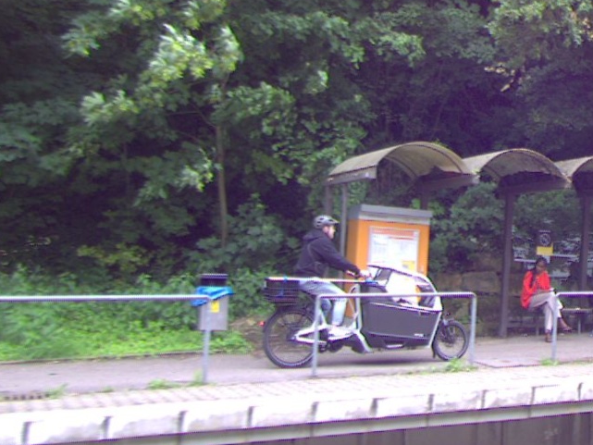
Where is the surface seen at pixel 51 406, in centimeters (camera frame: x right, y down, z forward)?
(-199, 150, 847)

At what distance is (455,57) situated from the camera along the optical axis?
18418mm

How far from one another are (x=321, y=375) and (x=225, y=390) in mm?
1435

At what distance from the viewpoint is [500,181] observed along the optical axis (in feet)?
47.0

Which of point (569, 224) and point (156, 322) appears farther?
point (569, 224)

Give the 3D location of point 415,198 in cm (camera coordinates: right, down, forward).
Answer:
(213, -43, 1642)

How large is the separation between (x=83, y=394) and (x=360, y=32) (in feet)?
25.3

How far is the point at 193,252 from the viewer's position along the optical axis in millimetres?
15018

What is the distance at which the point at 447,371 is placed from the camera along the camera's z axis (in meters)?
10.3

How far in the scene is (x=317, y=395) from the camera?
887 cm

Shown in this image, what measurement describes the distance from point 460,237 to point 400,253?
2.15 meters

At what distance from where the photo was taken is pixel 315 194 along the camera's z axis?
48.8 feet

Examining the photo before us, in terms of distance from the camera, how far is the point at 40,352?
1192 centimetres

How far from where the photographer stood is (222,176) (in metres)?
16.4

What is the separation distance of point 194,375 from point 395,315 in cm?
253

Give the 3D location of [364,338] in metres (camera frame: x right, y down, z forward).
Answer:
(0.84, 1.36, 11.29)

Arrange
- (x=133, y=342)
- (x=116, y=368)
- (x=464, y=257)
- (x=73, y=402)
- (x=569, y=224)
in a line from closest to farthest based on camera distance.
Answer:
(x=73, y=402) < (x=116, y=368) < (x=133, y=342) < (x=464, y=257) < (x=569, y=224)

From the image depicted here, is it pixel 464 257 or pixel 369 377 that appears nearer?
pixel 369 377

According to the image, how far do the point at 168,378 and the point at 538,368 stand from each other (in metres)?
4.04

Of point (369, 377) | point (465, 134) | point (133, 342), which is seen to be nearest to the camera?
point (369, 377)

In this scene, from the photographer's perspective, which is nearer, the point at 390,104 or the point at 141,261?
the point at 141,261

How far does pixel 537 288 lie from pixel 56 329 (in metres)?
6.77

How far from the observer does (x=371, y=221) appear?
43.6ft
